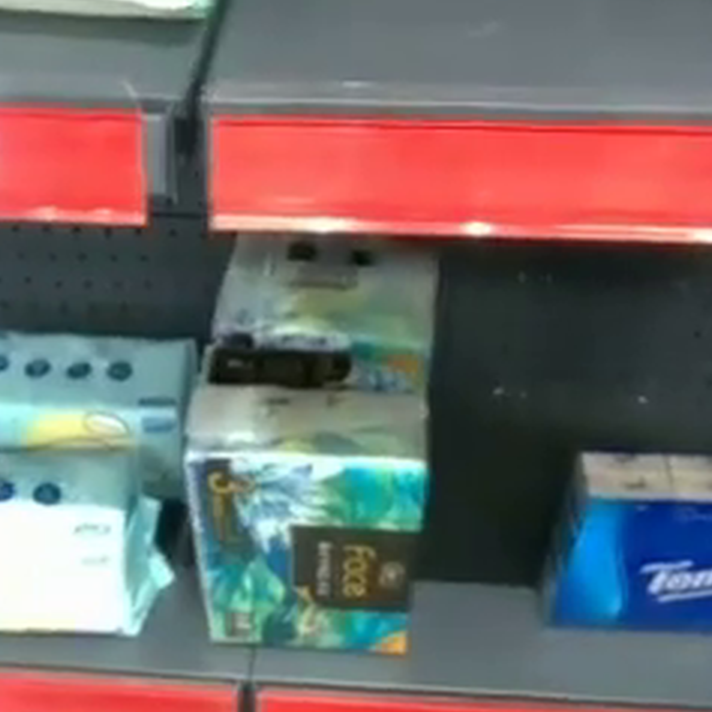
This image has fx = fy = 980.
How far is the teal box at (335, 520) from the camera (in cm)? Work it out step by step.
Real span ≈ 13.2 cm
Endpoints: (191, 512), (422, 525)
Span in pixels = sqrt((422 - 191)^2 + (525 - 512)^2) = 231 px
Depth = focal length * real span / span in pixels = 980 * 13.2 / 231 = 56.0 cm
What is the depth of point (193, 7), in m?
0.38
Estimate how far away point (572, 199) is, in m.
0.35
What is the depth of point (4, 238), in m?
0.74
